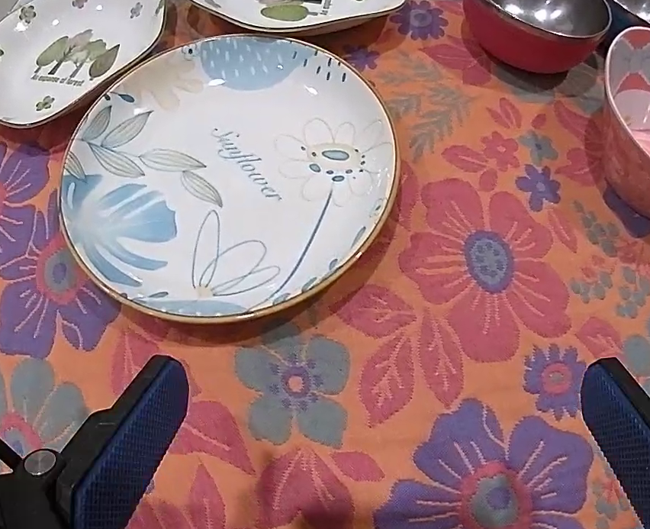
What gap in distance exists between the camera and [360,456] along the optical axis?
0.213 meters

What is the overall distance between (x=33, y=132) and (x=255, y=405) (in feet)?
0.855

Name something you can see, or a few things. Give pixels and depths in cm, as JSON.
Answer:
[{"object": "flowered cloth", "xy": [452, 297], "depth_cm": 24.9}, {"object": "round blue-flowered plate", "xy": [230, 175], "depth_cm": 27.3}, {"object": "red steel-lined bowl", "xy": [535, 7], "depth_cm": 31.8}]

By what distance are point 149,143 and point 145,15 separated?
141mm

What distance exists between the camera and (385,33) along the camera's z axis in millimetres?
339

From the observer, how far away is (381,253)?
0.259 meters

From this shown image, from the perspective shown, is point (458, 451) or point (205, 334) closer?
point (458, 451)

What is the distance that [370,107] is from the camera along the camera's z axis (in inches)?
10.72

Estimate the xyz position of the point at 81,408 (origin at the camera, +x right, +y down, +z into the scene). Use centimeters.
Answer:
(-13.1, 7.8, 21.9)

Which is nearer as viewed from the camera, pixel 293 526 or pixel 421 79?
pixel 293 526

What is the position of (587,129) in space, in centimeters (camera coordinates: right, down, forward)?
(19.6, -10.0, 30.2)

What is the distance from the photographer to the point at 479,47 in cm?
33.6

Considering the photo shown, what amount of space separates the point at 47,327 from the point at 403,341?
0.663 feet

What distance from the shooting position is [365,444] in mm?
216

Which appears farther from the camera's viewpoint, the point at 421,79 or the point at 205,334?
the point at 421,79

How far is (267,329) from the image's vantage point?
0.791ft

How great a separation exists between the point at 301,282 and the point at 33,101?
0.890 ft

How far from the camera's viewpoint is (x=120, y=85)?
0.275 m
